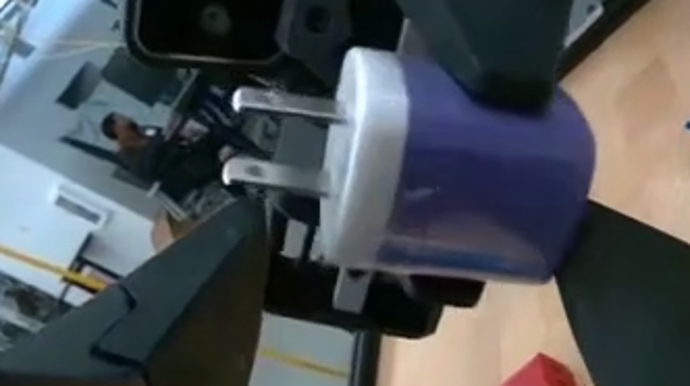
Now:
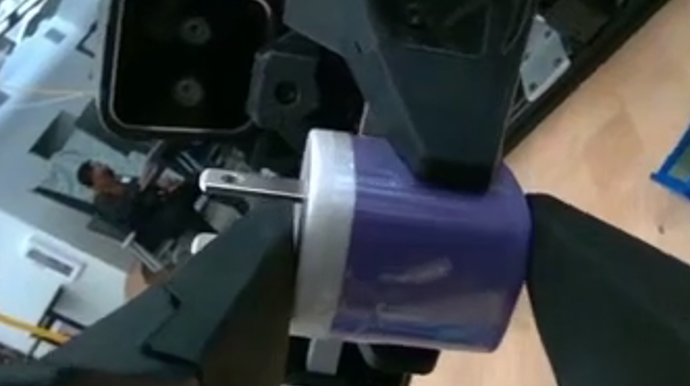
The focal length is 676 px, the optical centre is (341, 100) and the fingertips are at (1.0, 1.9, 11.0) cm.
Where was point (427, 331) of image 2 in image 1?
[475, 260]
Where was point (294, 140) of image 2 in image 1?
[325, 71]
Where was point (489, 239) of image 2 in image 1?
[547, 164]
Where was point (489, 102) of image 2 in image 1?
[545, 20]
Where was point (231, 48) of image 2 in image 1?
out of view
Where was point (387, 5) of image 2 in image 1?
out of view
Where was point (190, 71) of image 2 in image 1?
out of view
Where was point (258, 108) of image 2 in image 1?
[289, 38]
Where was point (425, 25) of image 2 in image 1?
out of view
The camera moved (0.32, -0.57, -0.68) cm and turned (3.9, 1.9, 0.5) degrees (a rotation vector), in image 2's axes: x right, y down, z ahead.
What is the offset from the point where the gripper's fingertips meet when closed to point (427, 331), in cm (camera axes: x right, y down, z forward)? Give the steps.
In image 1: (475, 260)
Lens distortion: small
With the camera's turn undone = (475, 260) rotated by (-3.9, -1.9, -0.5) degrees = (456, 307)
Disparity in x = 456 − 427 = 29 px
Pixels from centre = 456 − 341 = 115 px
Depth = (focal length × move right − pixels from centre × move ahead) / disparity = (676 × 0.32 − 115 × (-0.68)) / 29 = (216.32 − (-78.2)) / 29 = 294.52 / 29 = 10.2 cm
Right of the camera = (x − centre x) × depth / focal length = (427 − 341) × 10.2 / 676 = 1.3 cm
Down from the camera = (y − centre y) × depth / focal length = (331 − 100) × 10.2 / 676 = 3.5 cm
From the fingertips = (right, down, depth) − fingertips = (1.3, 3.5, 10.2) − (1.0, 1.9, 11.0) = (0.3, 1.6, -0.8) cm
If I closed now, would that point be between the fingertips? maybe
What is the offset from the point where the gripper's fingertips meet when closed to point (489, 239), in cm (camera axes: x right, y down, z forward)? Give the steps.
In image 1: (547, 164)
Lens distortion: small
With the camera's turn undone = (547, 164) rotated by (-3.9, -1.9, -0.5) degrees = (525, 208)
Disparity in x = 525 − 489 = 36 px
Pixels from centre = 525 − 341 = 184 px
Depth = (focal length × move right − pixels from centre × move ahead) / disparity = (676 × 0.32 − 184 × (-0.68)) / 36 = (216.32 − (-125.12)) / 36 = 341.44 / 36 = 9.5 cm
Right of the camera = (x − centre x) × depth / focal length = (489 − 341) × 9.5 / 676 = 2.1 cm
Down from the camera = (y − centre y) × depth / focal length = (239 − 100) × 9.5 / 676 = 2.0 cm
From the fingertips = (right, down, depth) − fingertips = (2.1, 2.0, 9.5) − (1.0, 1.9, 11.0) = (1.1, 0.1, -1.5) cm
If I closed now, would that point be between the fingertips? yes
